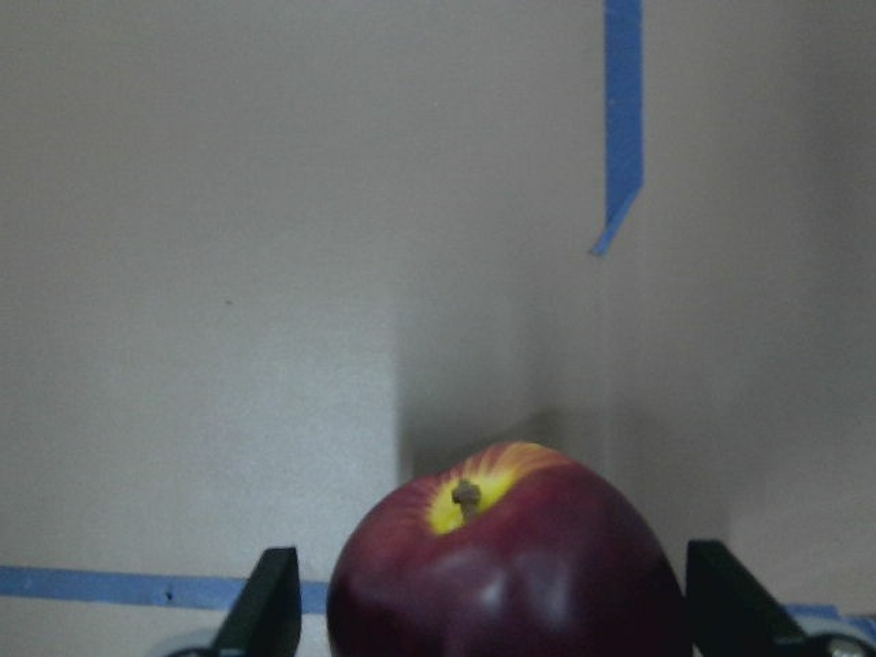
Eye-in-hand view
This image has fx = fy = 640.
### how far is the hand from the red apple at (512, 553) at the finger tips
33 mm.

